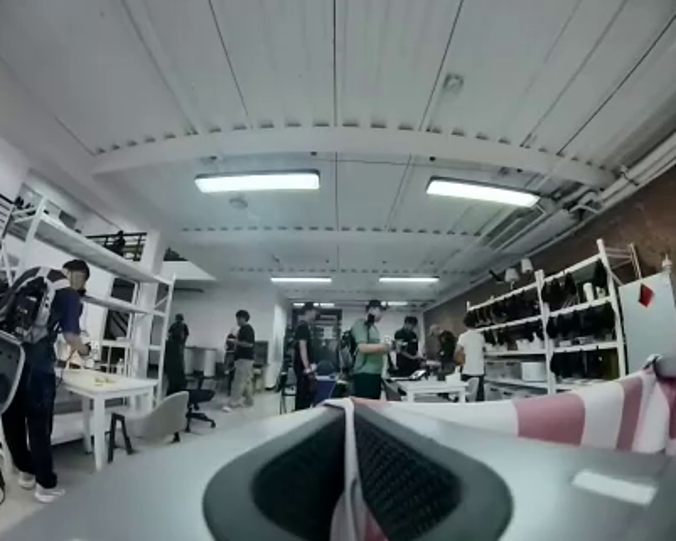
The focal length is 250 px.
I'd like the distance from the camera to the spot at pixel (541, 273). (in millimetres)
2632 mm.
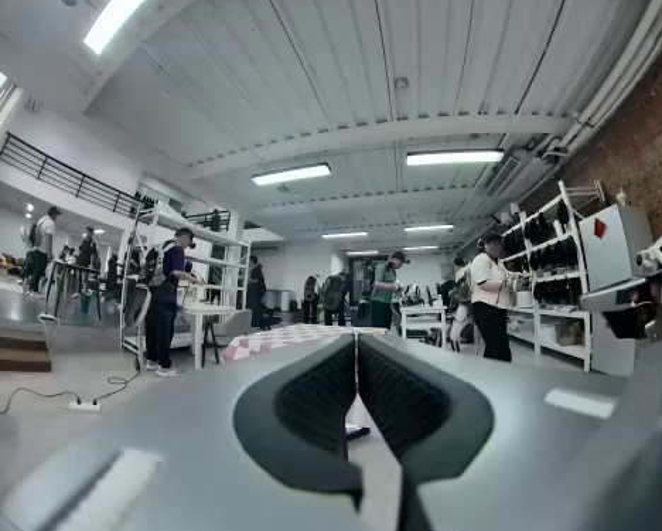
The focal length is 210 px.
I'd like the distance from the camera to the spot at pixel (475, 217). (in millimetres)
4627 mm.
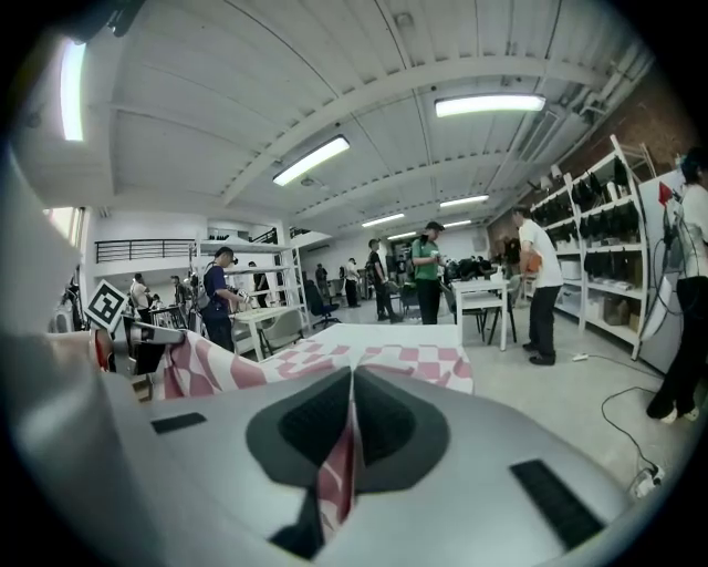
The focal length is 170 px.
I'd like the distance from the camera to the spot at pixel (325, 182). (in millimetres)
2886 mm.
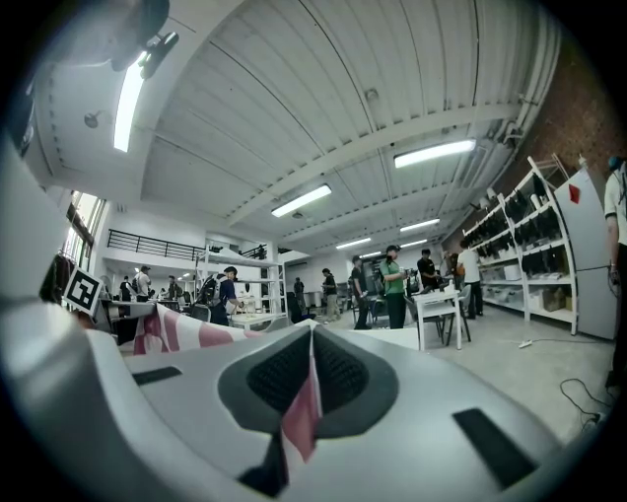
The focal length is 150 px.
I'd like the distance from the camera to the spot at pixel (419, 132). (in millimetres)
1296 mm.
